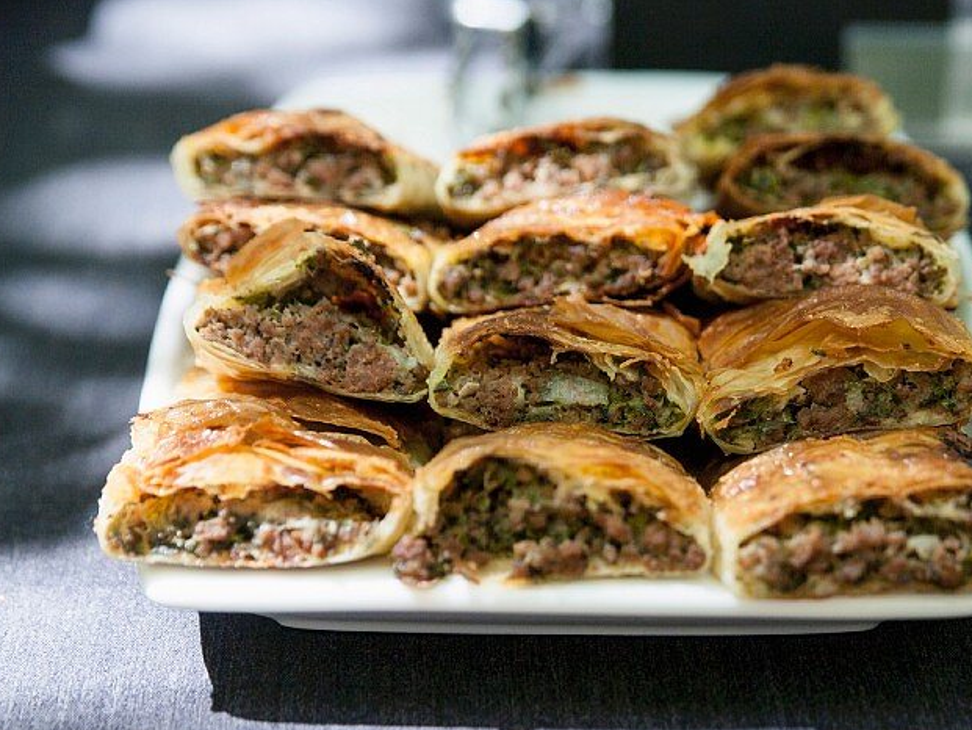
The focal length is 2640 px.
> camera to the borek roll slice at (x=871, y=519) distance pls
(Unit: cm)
71.3 centimetres
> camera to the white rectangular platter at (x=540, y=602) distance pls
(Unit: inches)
27.7 inches
